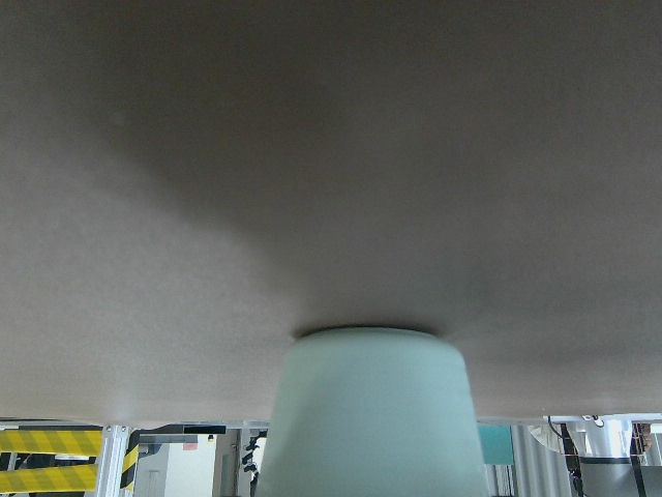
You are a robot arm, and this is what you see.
[request] What's the straight distance from point x=457, y=356 over to point x=137, y=227? Use mm.
[reply] 101
[request] Distance of point x=388, y=424 from the lens? Use mm.
[reply] 116
[request] Judging by depth only, is point x=317, y=216 nearer to the viewer than point x=320, y=346? Return a boolean.
[reply] True
